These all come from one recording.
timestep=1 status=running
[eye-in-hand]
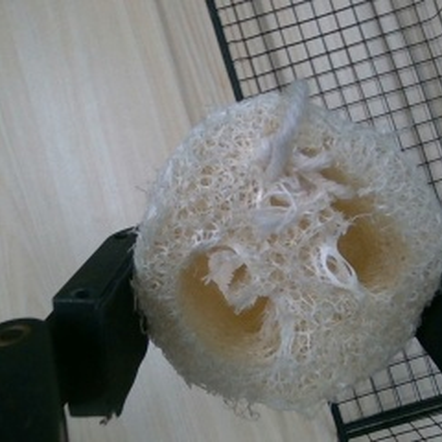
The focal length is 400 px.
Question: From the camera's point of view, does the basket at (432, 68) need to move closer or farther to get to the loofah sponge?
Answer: closer

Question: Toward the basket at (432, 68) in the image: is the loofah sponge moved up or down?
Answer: up

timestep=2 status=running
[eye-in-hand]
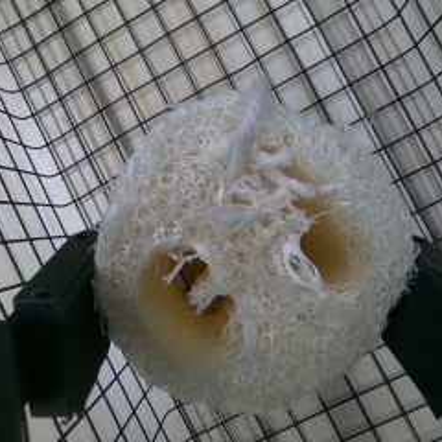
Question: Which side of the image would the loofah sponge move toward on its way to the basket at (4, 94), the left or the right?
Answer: left

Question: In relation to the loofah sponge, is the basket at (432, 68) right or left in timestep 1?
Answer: right

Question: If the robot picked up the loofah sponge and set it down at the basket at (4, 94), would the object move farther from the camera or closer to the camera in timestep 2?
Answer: farther

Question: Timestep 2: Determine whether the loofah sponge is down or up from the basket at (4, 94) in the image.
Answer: down

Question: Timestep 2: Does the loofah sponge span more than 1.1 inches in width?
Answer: Yes.

